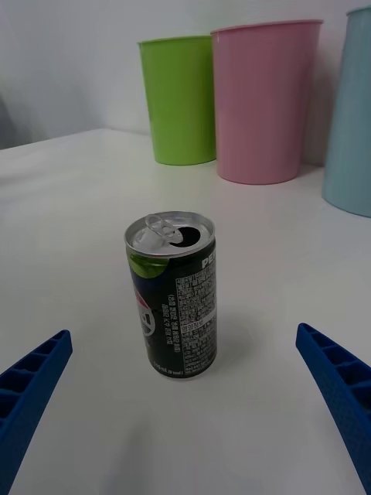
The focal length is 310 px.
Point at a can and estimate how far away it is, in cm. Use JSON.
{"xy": [171, 298], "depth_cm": 16.8}
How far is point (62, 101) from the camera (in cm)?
117.2
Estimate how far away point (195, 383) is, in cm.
20.4
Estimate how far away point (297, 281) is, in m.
0.288
